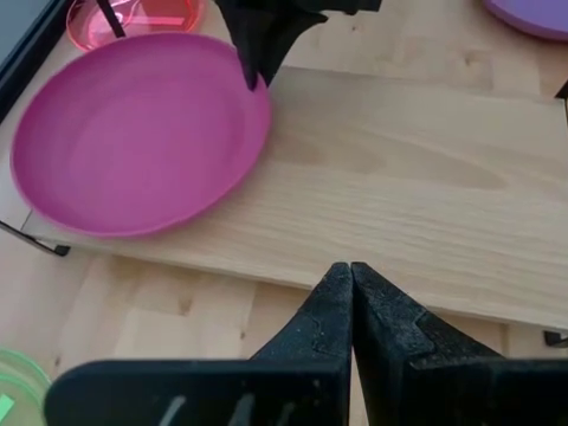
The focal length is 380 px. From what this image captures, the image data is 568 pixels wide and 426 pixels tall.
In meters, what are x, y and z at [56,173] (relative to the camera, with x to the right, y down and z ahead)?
(-0.168, -0.029, 0.297)

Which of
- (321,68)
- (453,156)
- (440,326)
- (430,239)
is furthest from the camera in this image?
(321,68)

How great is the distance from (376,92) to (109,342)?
29.1 centimetres

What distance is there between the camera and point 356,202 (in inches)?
10.98

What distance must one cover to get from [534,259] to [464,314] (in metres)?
0.063

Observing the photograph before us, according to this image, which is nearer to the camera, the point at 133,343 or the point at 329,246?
the point at 329,246

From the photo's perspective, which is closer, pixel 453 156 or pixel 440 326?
pixel 440 326

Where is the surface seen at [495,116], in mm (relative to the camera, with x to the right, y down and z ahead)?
(173, -79, 301)

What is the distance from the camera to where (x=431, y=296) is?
0.243 metres

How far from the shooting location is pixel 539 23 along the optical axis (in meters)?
0.383

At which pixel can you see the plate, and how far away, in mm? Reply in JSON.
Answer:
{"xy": [135, 130], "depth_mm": 317}

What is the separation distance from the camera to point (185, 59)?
0.339 metres

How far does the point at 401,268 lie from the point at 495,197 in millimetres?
91

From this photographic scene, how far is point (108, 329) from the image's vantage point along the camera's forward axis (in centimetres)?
30.1

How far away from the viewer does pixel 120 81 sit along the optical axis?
13.11 inches

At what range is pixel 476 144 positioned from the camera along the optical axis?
0.953 feet

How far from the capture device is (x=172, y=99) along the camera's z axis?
0.329 meters

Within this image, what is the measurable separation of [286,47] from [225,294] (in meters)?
0.195
